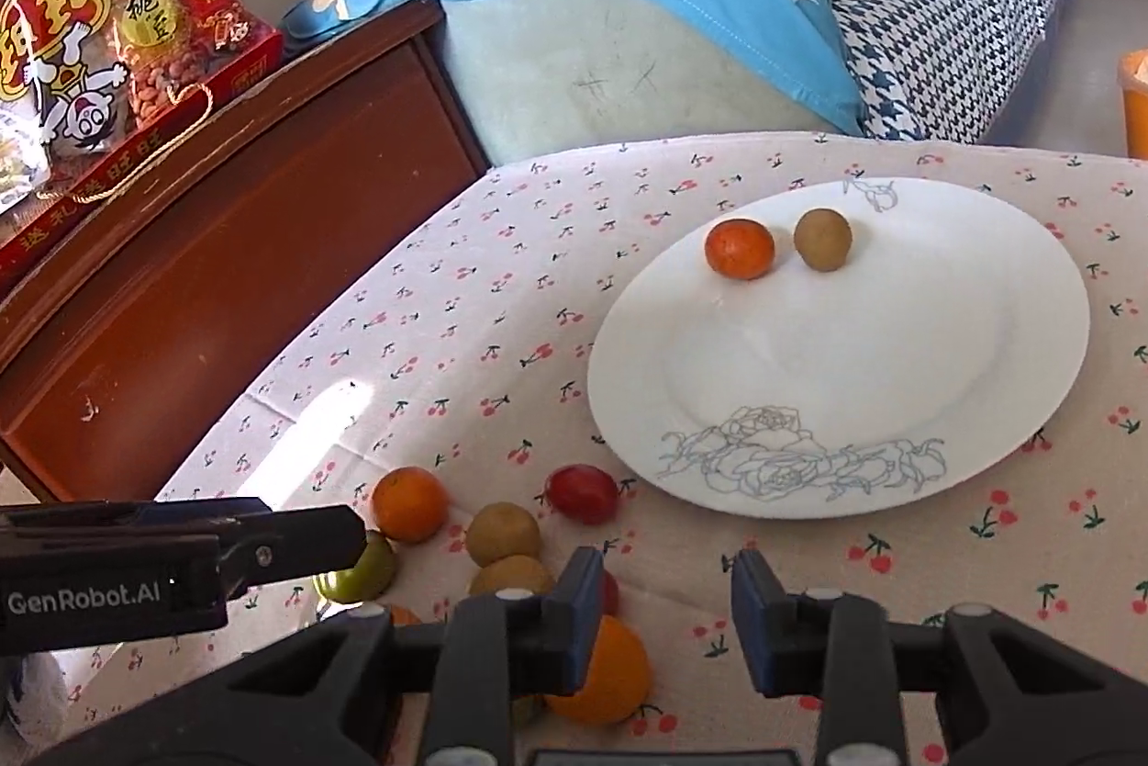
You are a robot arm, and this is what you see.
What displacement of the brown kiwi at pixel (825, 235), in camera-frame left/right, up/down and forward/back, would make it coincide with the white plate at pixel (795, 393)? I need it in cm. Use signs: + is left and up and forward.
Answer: 2.3, -7.1, -3.9
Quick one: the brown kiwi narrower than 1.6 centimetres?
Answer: No
